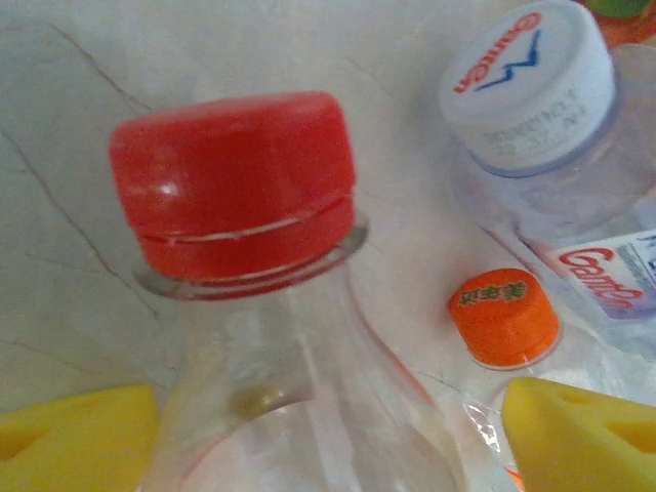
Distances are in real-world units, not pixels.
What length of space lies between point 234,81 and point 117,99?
2.2 cm

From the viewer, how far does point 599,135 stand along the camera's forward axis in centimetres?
7.9

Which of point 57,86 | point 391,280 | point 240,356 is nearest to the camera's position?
point 57,86

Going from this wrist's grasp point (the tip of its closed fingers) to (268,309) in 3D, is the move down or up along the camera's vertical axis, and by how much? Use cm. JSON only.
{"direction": "up", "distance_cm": 2.1}

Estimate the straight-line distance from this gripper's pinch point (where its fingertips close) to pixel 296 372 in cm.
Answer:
0.9

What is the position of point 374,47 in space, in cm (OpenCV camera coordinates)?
(1.2, -4.6, 9.3)

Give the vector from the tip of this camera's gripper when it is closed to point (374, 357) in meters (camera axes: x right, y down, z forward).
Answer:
(0.015, -0.002, 0.028)

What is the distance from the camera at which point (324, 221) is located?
0.210 feet

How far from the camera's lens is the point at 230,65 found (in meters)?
0.077

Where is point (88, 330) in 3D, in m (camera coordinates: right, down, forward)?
(-0.045, 0.016, 0.076)

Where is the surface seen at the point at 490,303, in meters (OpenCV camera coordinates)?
(0.053, 0.018, 0.126)

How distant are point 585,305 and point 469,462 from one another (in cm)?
10.2

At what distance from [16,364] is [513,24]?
0.380 ft

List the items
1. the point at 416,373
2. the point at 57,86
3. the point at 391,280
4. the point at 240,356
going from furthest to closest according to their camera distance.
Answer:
the point at 416,373, the point at 391,280, the point at 240,356, the point at 57,86

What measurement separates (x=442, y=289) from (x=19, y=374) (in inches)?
4.52

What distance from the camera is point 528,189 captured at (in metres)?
0.089

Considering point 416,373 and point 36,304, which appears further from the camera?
point 416,373

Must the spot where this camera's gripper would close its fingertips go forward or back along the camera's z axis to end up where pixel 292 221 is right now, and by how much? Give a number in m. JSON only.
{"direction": "back", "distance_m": 0.033}

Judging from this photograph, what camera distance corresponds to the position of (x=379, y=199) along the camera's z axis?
10.8 cm

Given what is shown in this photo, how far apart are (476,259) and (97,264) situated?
117 mm

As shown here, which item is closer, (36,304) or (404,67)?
(36,304)

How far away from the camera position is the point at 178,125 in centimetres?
5.5

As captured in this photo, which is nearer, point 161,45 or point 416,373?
point 161,45

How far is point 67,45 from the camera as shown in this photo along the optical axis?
62 mm

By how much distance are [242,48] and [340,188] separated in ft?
0.116

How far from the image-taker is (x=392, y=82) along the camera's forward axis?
9.9cm

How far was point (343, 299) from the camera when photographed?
110 mm
